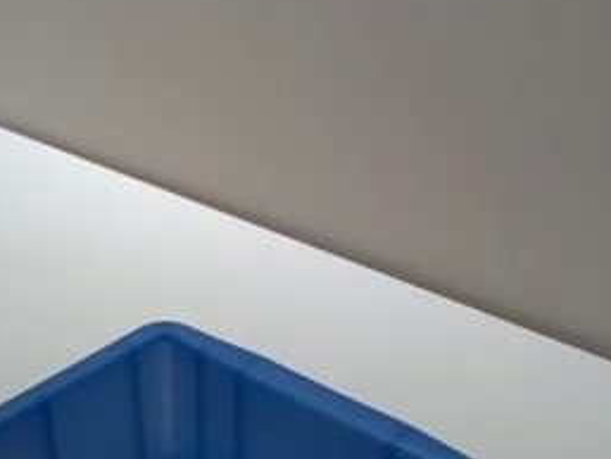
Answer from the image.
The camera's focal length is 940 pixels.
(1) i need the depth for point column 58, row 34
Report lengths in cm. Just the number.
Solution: 72.4
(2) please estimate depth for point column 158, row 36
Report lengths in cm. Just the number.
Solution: 66.3
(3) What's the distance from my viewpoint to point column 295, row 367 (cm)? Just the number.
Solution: 50.9
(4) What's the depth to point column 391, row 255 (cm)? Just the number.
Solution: 60.6
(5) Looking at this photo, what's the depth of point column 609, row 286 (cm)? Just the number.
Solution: 52.3
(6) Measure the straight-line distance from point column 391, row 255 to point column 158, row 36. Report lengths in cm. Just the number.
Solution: 22.4
